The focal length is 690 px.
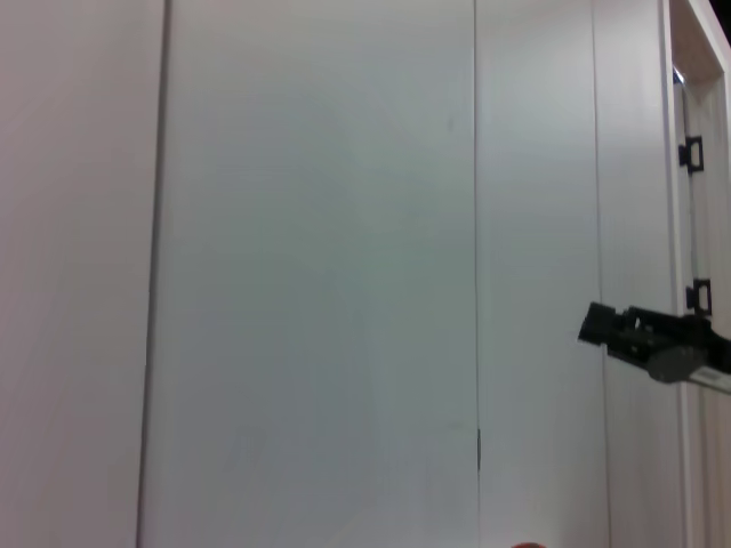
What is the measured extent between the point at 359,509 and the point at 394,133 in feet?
1.06

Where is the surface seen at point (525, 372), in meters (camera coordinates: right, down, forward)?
(0.194, 0.111, 0.807)

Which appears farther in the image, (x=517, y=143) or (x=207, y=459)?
(x=517, y=143)

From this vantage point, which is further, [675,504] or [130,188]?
[675,504]

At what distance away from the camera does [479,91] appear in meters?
0.71

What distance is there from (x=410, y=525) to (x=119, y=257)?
0.38 m

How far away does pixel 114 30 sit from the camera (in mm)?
399

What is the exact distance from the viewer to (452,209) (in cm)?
68.3

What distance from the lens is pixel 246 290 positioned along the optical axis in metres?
0.49

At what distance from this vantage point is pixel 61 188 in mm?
382

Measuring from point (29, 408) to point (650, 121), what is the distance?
1.02 m

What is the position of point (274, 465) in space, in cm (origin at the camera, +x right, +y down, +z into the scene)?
(-6.1, 13.8, 51.2)

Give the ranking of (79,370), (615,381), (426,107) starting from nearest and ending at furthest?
(79,370), (426,107), (615,381)

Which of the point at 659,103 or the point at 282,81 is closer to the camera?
the point at 282,81

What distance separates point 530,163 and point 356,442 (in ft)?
1.31

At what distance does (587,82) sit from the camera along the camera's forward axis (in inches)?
36.19

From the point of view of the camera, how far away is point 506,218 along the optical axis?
764 millimetres

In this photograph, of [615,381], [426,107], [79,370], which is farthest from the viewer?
[615,381]

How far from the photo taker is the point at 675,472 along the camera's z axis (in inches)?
47.04

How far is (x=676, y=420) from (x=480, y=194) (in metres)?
0.72

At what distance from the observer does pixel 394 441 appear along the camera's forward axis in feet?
2.03

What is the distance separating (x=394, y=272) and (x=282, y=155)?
16.3 cm

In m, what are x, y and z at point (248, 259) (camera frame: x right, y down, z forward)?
(-0.077, -0.012, 0.490)
